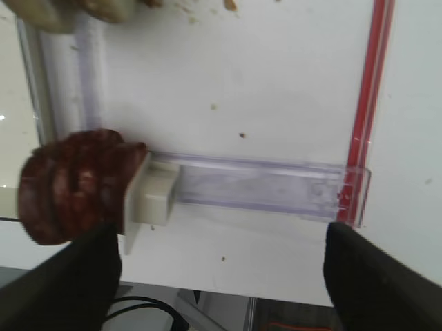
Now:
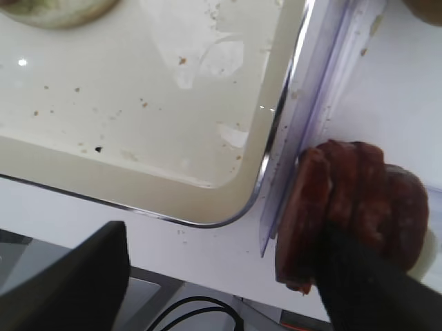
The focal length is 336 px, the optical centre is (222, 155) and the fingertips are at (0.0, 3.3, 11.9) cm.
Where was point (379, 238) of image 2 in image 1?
[81, 195]
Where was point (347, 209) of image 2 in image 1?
[64, 179]
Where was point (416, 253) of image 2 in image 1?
[123, 203]
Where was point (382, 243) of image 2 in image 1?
[84, 199]
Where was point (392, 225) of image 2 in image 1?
[97, 185]
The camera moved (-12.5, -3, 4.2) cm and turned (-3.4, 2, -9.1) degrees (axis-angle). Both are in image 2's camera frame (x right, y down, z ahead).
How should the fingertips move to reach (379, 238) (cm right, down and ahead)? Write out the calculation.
Same point in image 1: (81, 195)
Lens distortion: small
Without the rotation = (81, 195) rotated by (3.4, -2, 9.1) degrees = (64, 151)
Disparity in x = 64 - 379 = -315 px
Pixels from centre = 64 - 222 = -158 px
Depth = (focal length * move right - pixels from centre * move ahead) / disparity = (336 * (-12.5) - (-158) * 4.2) / (-315) = (-4200 - (-663.6)) / (-315) = -3536.4 / (-315) = 11.2 cm
Right of the camera = (x - centre x) * depth / focal length = (379 - 222) * 11.2 / 336 = 5.2 cm
Down from the camera = (y - centre y) * depth / focal length = (238 - 155) * 11.2 / 336 = 2.8 cm
From the fingertips = (right, down, depth) - fingertips = (5.2, 2.8, 11.2) - (0.0, 3.3, 11.9) = (5.2, -0.5, -0.7) cm
Would closing now pinch that exact spot? no
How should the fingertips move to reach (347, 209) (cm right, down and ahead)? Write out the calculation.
Same point in image 1: (64, 179)
Lens distortion: small
Without the rotation = (64, 179) rotated by (3.4, -2, 9.1) degrees = (49, 133)
Disparity in x = 49 - 347 = -298 px
Pixels from centre = 49 - 222 = -173 px
Depth = (focal length * move right - pixels from centre * move ahead) / disparity = (336 * (-12.5) - (-173) * 4.2) / (-298) = (-4200 - (-726.6)) / (-298) = -3473.4 / (-298) = 11.7 cm
Right of the camera = (x - centre x) * depth / focal length = (347 - 222) * 11.7 / 336 = 4.4 cm
Down from the camera = (y - centre y) * depth / focal length = (209 - 155) * 11.7 / 336 = 1.9 cm
From the fingertips = (right, down, depth) - fingertips = (4.4, 1.9, 11.7) - (0.0, 3.3, 11.9) = (4.4, -1.4, -0.2) cm
Would closing now pinch that exact spot? maybe
